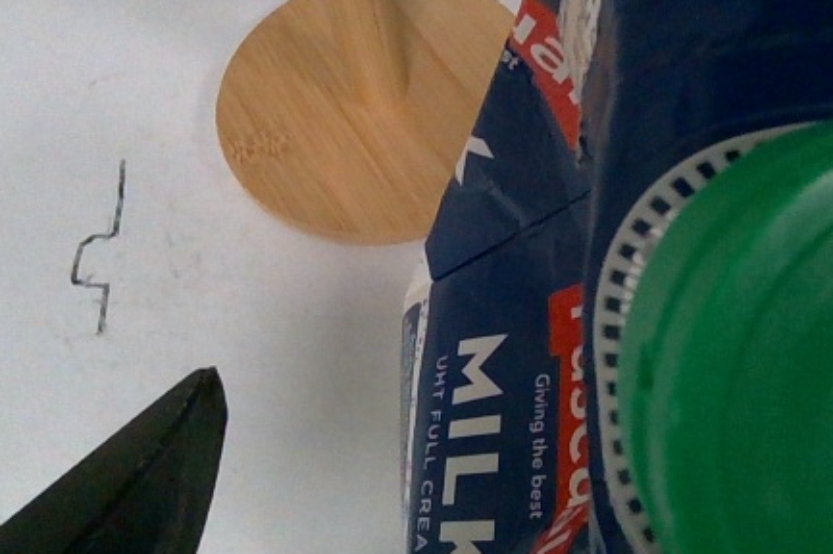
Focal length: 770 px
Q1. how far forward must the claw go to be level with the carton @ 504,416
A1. around 0.4 in

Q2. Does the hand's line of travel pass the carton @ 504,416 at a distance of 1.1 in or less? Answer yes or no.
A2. yes

